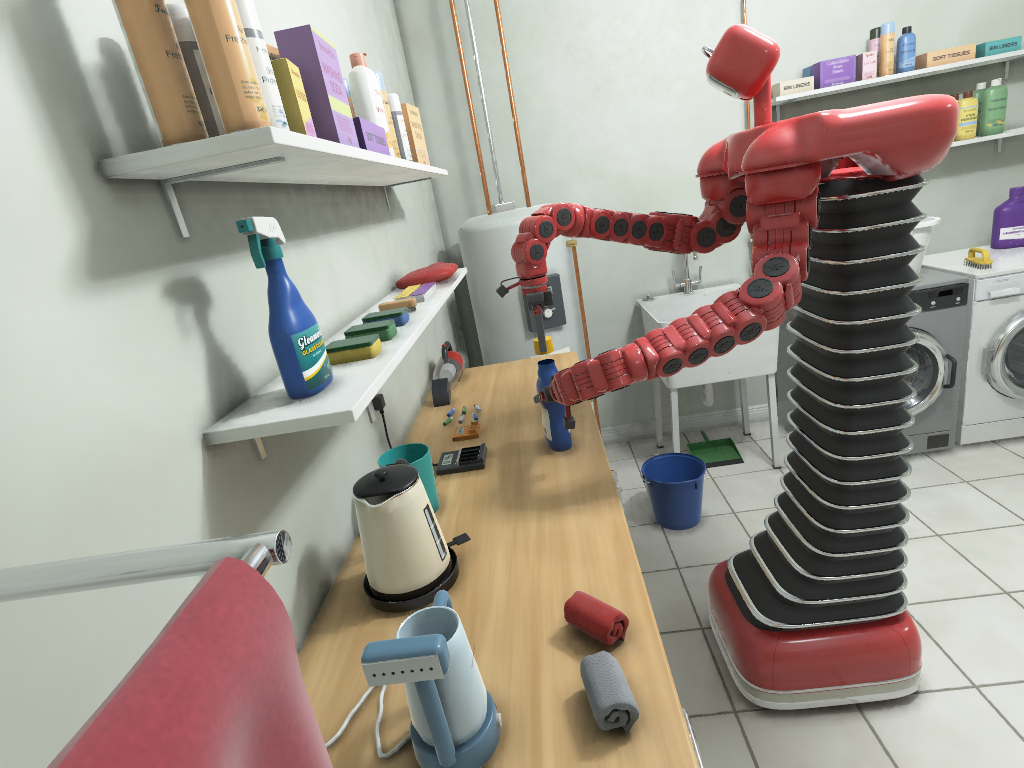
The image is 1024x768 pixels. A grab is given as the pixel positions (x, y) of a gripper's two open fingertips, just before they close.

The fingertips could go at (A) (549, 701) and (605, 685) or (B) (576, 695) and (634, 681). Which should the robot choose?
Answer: B

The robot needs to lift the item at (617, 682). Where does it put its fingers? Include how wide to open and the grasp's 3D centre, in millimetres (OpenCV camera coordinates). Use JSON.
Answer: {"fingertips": [[579, 701], [635, 686]], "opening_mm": 76, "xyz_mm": [125, 406, 732]}

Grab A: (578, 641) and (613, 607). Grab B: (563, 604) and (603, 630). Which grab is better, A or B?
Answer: A

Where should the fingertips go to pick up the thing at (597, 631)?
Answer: [[601, 648], [632, 619]]

